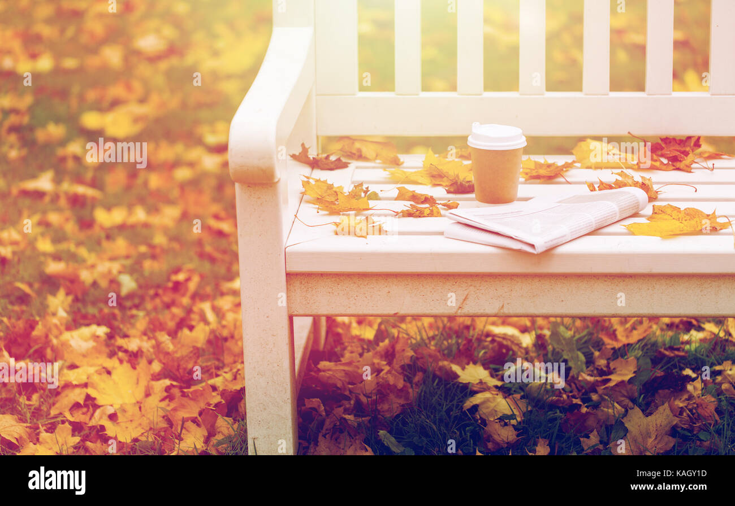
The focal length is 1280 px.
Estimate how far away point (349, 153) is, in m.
2.346
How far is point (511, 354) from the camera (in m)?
2.420
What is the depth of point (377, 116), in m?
2.356
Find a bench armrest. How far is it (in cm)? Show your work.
Position in the image: (272, 107)
Edge pixels: (242, 183), (301, 27)
Span in pixels = sqrt((301 - 242)**2 + (183 - 27)**2) = 167 px
True span ~ 24.1 cm
Distance = focal length * true span / span in pixels = 1280 * 24.1 / 167 = 184.7 cm
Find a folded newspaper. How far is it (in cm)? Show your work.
Position in the image: (545, 218)
Edge pixels: (444, 234), (647, 203)
Span in pixels = sqrt((647 - 444)**2 + (234 - 203)**2) = 205 px
True span ~ 29.5 cm
Distance = focal length * true span / span in pixels = 1280 * 29.5 / 205 = 184.2 cm
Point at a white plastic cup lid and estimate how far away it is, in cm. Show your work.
Position in the image: (495, 136)
Edge pixels: (468, 136), (524, 138)
Span in pixels = sqrt((524 - 468)**2 + (138 - 136)**2) = 56 px
True span ~ 8.6 cm
Distance = focal length * true span / span in pixels = 1280 * 8.6 / 56 = 196.6 cm
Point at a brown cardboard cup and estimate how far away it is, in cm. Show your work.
Position in the image: (496, 161)
Edge pixels: (494, 123), (497, 203)
Span in pixels = sqrt((497 - 494)**2 + (203 - 123)**2) = 80 px
True span ~ 12.2 cm
Distance = focal length * true span / span in pixels = 1280 * 12.2 / 80 = 195.2 cm
